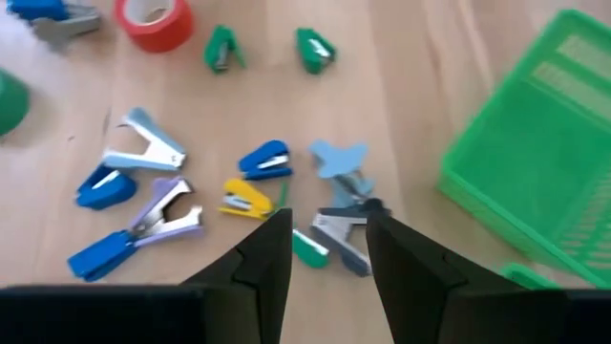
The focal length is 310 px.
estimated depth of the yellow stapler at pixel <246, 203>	8.8 inches
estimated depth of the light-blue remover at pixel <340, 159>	8.0 inches
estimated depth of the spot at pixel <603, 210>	8.5 inches
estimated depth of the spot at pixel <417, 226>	9.0 inches
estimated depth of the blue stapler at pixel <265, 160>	9.1 inches
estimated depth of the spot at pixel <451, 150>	7.2 inches
